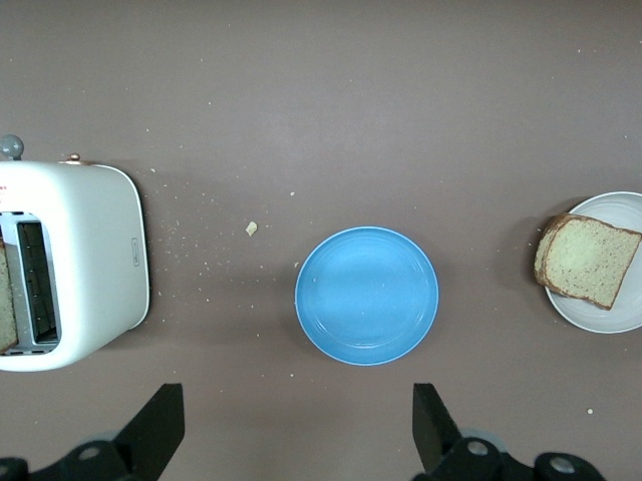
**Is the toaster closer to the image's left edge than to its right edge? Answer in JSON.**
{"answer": "yes"}

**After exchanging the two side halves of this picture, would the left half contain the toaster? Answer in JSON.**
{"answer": "no"}

